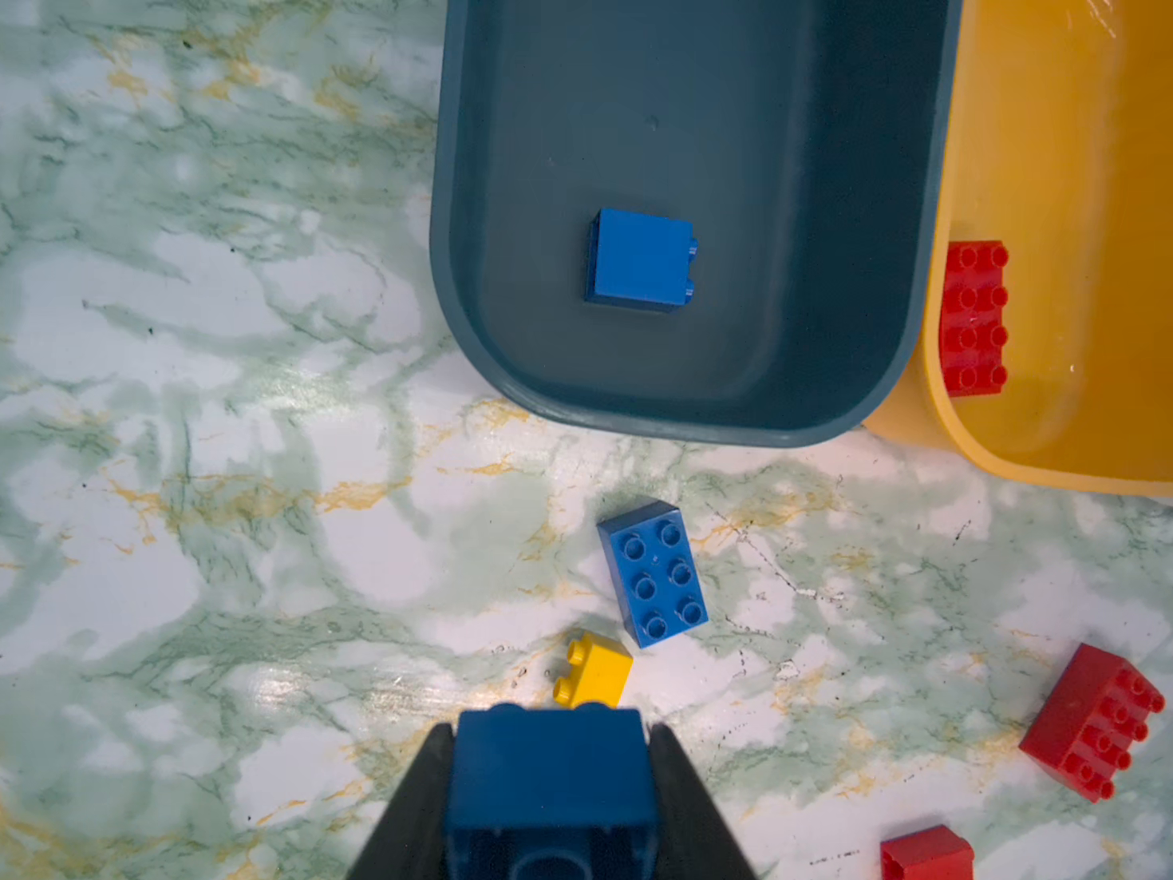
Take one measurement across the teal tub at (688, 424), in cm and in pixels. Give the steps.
True size ≈ 16.7 cm
Edge pixels: (433, 191), (934, 229)
Size in the image = √((934 − 433)² + (229 − 191)²) = 502 px
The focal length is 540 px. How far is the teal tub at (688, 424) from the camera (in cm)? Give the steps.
Distance = focal length × true size / size in the image = 540 × 16.7 / 502 = 18.0 cm
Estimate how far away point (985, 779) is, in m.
0.28
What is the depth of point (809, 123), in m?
0.24
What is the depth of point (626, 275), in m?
0.21
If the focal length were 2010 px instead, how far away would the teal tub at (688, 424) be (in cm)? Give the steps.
Distance = focal length × true size / size in the image = 2010 × 16.7 / 502 = 66.9 cm
